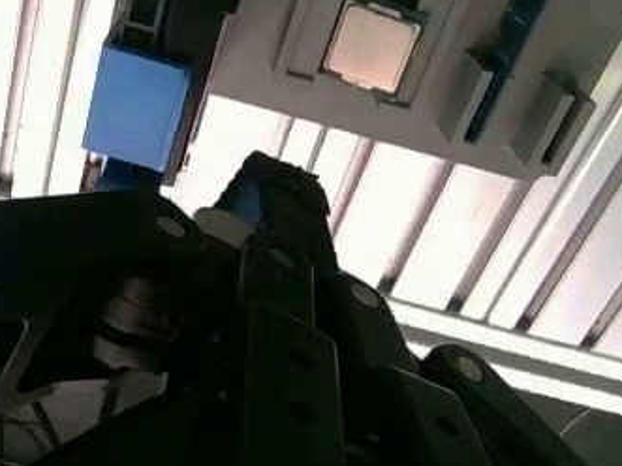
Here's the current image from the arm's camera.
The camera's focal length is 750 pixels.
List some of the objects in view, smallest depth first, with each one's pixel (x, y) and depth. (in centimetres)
blue plastic block: [138, 100], 17.1 cm
square computer chip: [371, 46], 30.5 cm

